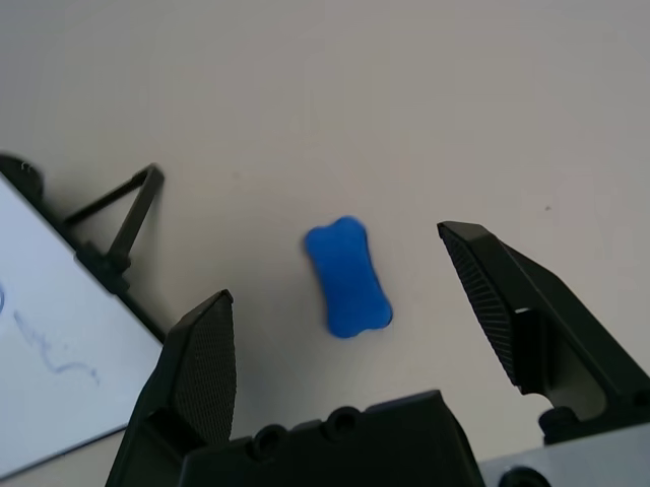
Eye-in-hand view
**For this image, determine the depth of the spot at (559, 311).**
Around 3.0 inches.

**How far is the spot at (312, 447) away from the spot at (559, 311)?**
Around 2.1 inches.

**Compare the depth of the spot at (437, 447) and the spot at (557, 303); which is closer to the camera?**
The spot at (437, 447).

